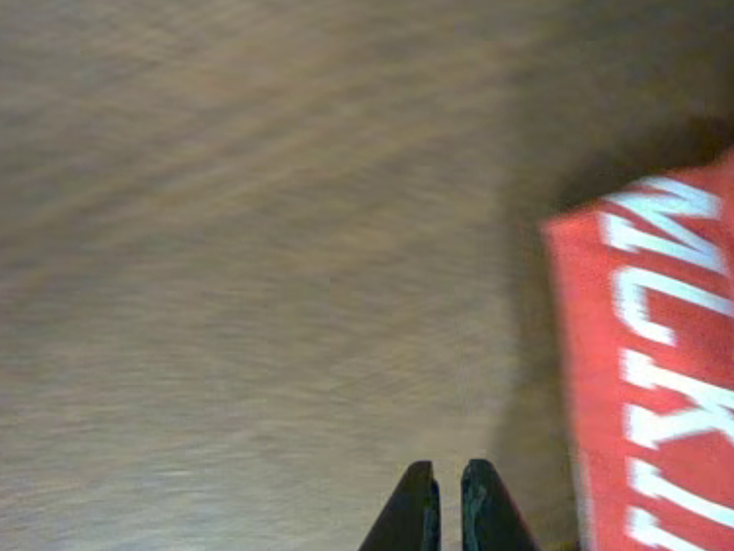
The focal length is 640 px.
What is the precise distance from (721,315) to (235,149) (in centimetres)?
13.6

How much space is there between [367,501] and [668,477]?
3.41 inches

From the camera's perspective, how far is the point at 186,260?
18.9 cm

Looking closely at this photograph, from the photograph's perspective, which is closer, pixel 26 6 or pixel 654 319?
pixel 654 319

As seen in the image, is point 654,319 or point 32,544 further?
point 32,544

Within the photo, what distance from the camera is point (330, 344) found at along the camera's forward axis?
0.616 ft

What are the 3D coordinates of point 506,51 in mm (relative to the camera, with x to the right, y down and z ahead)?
(41, -65, 180)

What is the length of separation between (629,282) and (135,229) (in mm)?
136

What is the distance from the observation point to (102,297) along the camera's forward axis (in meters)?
0.19

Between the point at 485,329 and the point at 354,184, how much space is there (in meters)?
0.06

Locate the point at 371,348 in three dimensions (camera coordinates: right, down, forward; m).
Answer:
(0.002, 0.021, 0.187)

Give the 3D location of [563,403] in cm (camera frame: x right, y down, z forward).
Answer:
(5.9, 3.8, 18.4)

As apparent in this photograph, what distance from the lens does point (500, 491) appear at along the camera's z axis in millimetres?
80

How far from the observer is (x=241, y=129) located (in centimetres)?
18.6

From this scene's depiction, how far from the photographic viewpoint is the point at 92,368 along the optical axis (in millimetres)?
193

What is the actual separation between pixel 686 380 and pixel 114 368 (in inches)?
6.10

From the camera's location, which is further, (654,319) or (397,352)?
(397,352)

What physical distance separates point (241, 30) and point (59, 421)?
12.3cm

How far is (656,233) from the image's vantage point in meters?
0.15

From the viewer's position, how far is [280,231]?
18.7cm

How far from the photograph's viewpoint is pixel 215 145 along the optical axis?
187 mm
